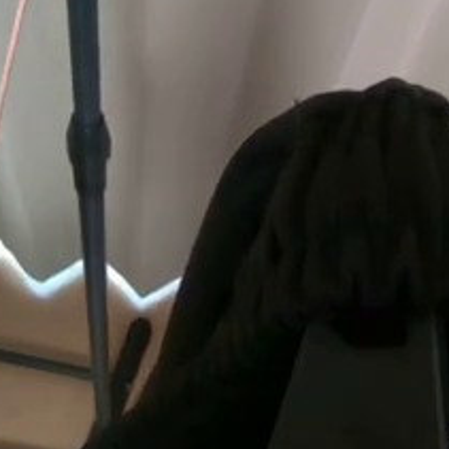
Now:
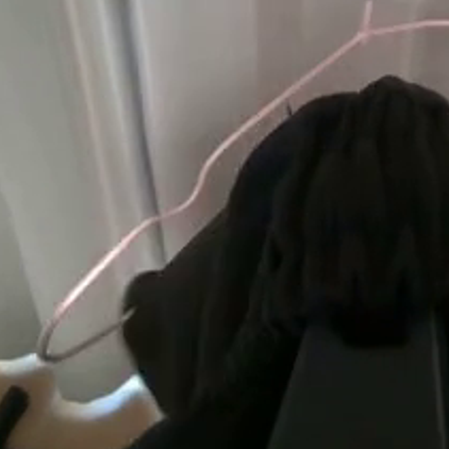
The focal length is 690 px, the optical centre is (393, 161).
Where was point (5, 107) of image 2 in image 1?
out of view
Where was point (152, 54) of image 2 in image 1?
out of view
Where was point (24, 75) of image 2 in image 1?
out of view
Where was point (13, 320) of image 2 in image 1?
out of view
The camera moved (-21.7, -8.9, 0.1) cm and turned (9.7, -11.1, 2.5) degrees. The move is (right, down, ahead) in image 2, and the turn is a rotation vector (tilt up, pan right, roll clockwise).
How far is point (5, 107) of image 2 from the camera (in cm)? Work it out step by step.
In image 1: out of view, so can't triangulate
Estimated depth ≈ 86.2 cm
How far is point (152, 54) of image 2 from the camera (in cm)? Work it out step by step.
In image 1: out of view, so can't triangulate
Estimated depth ≈ 74.5 cm
